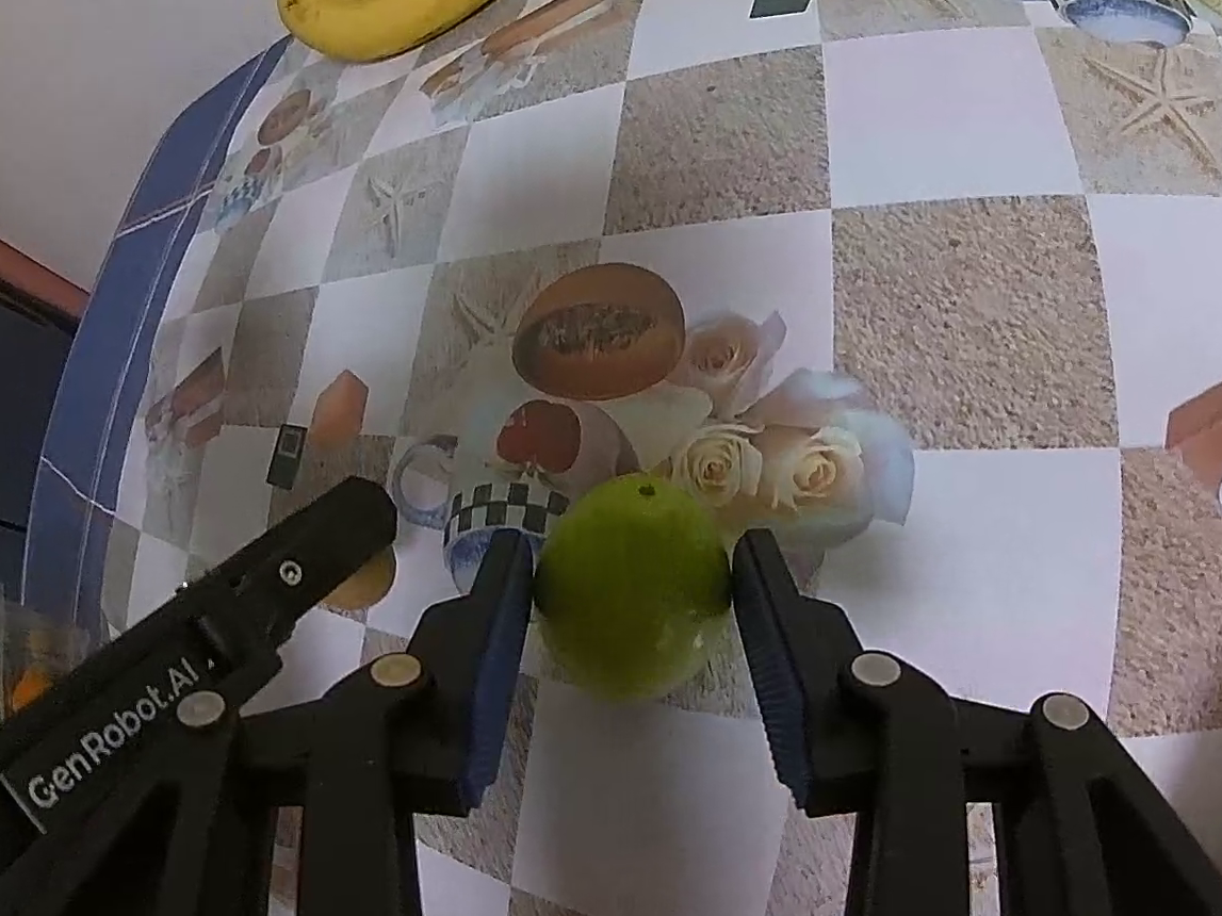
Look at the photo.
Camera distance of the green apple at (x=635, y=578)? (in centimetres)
10.4
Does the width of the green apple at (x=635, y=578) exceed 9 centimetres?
no
